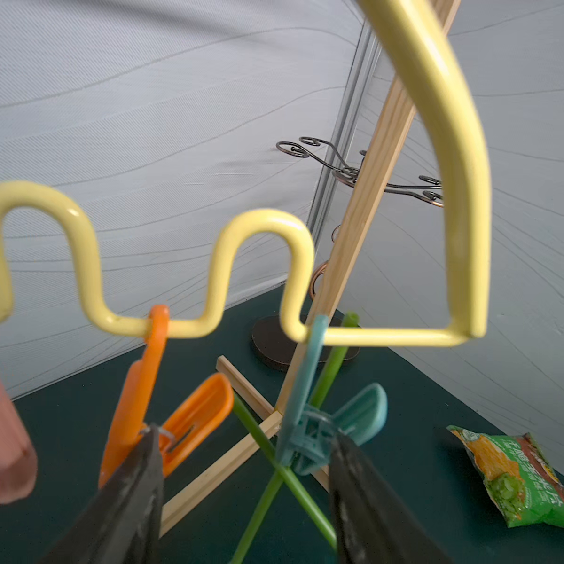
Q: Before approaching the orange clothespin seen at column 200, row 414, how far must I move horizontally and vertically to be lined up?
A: 1.4cm to the left, 0.9cm up
